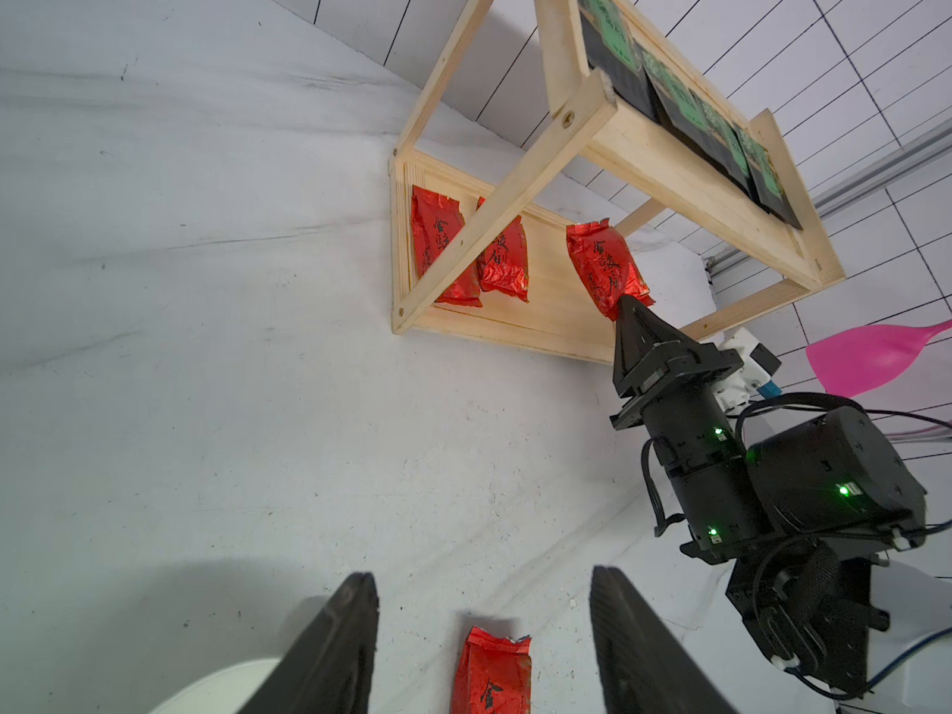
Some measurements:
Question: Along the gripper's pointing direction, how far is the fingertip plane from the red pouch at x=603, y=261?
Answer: 11.4in.

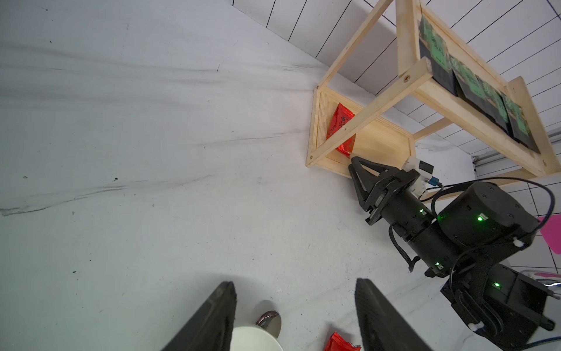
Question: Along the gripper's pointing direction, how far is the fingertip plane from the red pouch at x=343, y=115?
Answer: 13.5in.

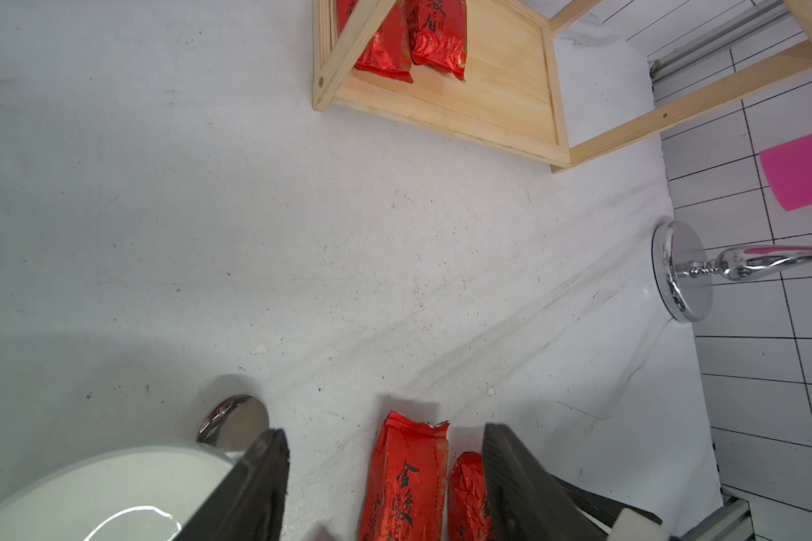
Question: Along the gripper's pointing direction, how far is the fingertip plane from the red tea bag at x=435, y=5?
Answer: 10.5in.

